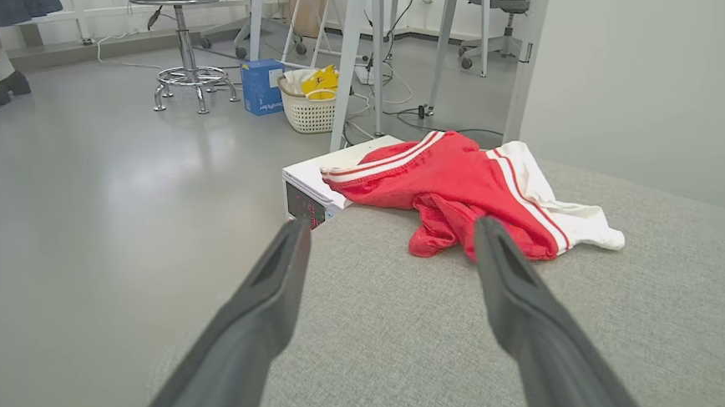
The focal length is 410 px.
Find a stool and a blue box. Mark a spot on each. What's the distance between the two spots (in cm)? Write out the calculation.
Stool: pixel (192, 75), depth ≈ 173.3 cm
Blue box: pixel (262, 71), depth ≈ 159.6 cm
Gap in the image plane ≈ 34.1 cm
Depth gap = 173.3 - 159.6 = 13.7 cm
Total distance = sqrt(gap in the image plane^2 + depth gap^2) = sqrt(34.1^2 + 13.7^2) = 36.7 cm
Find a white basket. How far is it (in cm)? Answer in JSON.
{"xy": [311, 113], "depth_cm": 149.1}
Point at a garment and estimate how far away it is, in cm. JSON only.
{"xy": [437, 175], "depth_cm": 37.8}
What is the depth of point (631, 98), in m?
0.657
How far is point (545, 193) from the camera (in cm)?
38.2
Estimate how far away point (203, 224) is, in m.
1.088
